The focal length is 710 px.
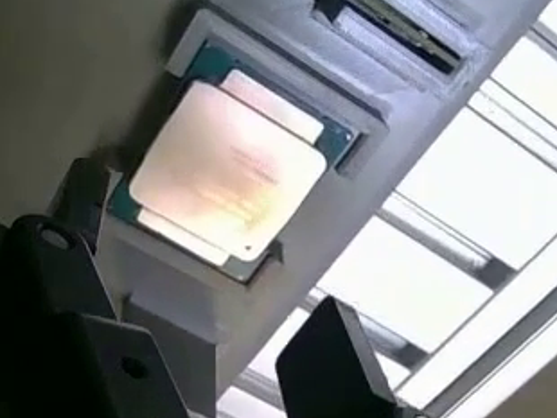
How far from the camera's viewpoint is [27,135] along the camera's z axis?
0.631ft

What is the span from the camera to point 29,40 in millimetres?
182

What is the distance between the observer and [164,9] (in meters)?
0.18

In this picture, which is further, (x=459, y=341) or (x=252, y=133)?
(x=459, y=341)

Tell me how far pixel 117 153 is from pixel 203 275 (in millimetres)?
43

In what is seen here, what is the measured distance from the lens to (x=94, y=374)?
3.06 inches

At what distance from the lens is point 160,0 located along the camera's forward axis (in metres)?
0.18

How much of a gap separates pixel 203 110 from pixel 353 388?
0.265ft

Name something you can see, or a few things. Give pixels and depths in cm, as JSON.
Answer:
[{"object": "cpu", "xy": [227, 174], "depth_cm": 18.8}]

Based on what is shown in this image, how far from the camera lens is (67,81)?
0.19m

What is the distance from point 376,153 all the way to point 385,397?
0.289ft

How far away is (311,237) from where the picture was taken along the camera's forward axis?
213mm

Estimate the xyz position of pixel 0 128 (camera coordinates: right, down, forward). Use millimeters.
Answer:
(-76, -23, 191)

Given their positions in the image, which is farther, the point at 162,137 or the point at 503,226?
the point at 503,226

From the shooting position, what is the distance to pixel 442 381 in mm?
255

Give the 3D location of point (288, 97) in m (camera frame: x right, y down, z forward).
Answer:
(0.002, -0.028, 0.184)

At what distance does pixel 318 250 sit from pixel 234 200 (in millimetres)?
38
